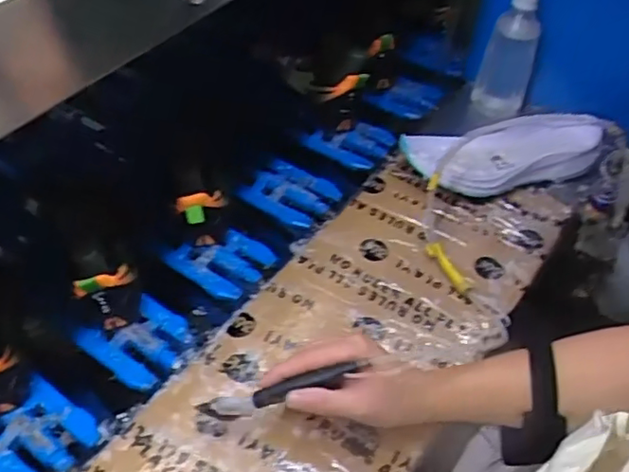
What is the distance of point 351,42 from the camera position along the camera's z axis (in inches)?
36.33

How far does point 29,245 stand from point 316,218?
0.423 m

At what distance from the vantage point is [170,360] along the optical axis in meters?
0.667

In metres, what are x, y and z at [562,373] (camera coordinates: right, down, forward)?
(0.214, 0.119, 0.532)

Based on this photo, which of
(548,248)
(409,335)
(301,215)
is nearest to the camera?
(409,335)

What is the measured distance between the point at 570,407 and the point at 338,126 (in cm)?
53.8

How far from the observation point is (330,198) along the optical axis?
0.857 m

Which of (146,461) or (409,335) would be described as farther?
(409,335)

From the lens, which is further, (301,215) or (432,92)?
(432,92)

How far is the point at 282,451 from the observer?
1.869 ft

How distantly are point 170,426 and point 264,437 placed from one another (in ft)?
0.293

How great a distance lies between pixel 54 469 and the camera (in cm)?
58.7

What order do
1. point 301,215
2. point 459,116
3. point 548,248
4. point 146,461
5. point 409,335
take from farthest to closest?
point 459,116 > point 301,215 > point 548,248 > point 409,335 > point 146,461

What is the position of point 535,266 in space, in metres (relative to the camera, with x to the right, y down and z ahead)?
(0.259, 0.036, 0.722)

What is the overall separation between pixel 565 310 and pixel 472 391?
44.2 centimetres

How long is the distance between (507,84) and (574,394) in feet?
1.714

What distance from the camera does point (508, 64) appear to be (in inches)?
34.56

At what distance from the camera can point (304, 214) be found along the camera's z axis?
822 millimetres

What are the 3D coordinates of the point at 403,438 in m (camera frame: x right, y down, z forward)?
(0.083, 0.190, 0.578)

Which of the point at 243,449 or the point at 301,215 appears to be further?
the point at 301,215

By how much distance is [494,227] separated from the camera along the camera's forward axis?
0.769m

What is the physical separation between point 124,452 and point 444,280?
0.381 m

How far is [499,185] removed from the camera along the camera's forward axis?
787 millimetres
